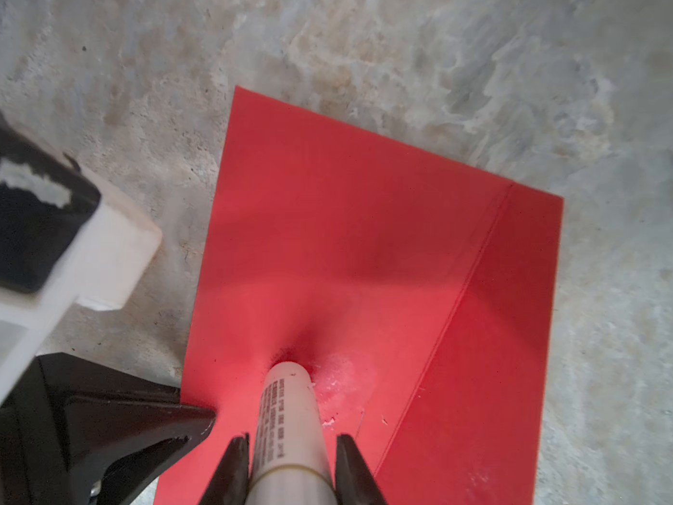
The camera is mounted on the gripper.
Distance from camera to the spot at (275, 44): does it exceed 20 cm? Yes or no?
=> No
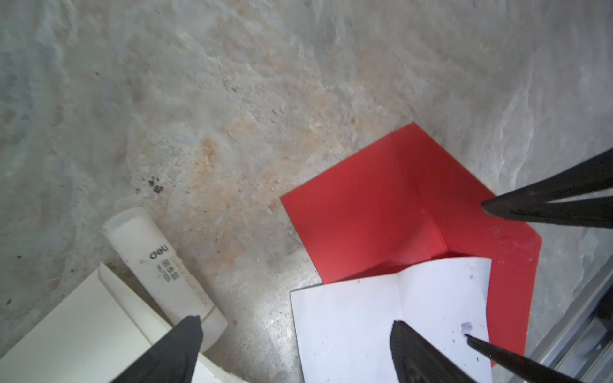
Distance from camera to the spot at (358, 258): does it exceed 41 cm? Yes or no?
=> No
